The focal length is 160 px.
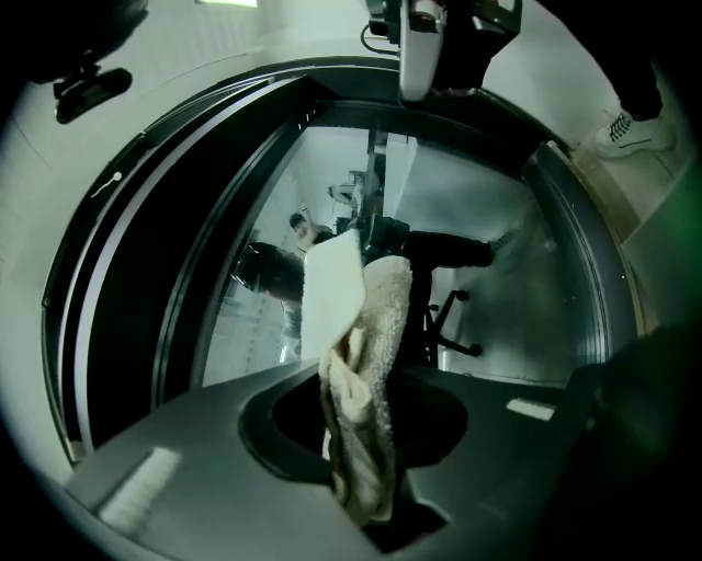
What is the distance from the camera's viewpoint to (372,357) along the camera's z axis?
7.6 centimetres

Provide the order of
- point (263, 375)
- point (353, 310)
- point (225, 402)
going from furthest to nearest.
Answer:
point (353, 310)
point (263, 375)
point (225, 402)

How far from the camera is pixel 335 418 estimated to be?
7.1 centimetres

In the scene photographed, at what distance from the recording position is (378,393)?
6.9 cm

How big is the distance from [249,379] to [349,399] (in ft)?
0.145

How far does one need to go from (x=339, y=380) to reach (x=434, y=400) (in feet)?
0.140

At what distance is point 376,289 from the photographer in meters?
0.091

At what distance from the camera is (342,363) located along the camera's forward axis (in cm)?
7.5

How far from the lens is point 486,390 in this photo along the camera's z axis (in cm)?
4.3

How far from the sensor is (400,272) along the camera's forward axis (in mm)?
94

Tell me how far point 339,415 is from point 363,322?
5.0 cm

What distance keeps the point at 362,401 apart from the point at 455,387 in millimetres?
40

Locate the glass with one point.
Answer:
(505, 286)

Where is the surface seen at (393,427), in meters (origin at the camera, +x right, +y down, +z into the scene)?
(0.022, 0.079, 0.069)

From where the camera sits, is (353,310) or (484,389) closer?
(484,389)

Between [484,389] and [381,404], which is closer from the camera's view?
[484,389]

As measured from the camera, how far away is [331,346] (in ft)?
0.262

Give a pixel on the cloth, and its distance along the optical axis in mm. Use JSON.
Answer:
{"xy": [362, 330], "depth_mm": 80}

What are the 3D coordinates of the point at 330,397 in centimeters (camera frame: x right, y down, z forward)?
(-1.0, 6.1, 7.3)
